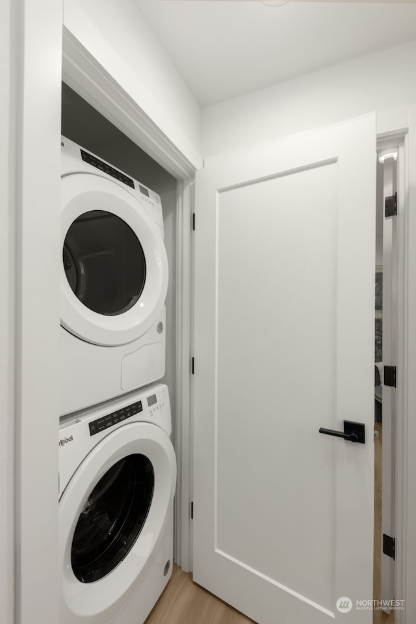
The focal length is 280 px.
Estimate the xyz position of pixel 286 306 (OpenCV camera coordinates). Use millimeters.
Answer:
(325, -24, 1138)

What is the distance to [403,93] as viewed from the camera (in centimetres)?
107

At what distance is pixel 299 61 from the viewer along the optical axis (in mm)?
1176

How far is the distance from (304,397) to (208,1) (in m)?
1.46

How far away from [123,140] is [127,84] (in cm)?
82

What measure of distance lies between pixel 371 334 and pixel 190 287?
84 centimetres

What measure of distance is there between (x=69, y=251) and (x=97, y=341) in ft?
1.13

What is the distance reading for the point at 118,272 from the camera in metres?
1.13

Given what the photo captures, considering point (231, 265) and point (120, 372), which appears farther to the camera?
point (231, 265)

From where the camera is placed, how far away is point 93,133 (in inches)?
63.4

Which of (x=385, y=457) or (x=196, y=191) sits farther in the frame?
(x=196, y=191)

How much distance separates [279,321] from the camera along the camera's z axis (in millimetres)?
1154

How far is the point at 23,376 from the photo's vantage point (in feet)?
1.79

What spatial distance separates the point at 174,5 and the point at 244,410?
5.11ft

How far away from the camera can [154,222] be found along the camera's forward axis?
1.21 metres

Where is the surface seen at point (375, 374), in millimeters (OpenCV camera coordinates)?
(621, 232, 1024)

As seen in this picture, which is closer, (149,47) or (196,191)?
(149,47)

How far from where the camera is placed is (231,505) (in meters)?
1.26

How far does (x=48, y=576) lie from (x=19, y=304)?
601mm

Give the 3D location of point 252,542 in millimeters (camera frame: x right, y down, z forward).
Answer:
(194, 1003, 1200)

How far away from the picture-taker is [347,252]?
3.32 feet
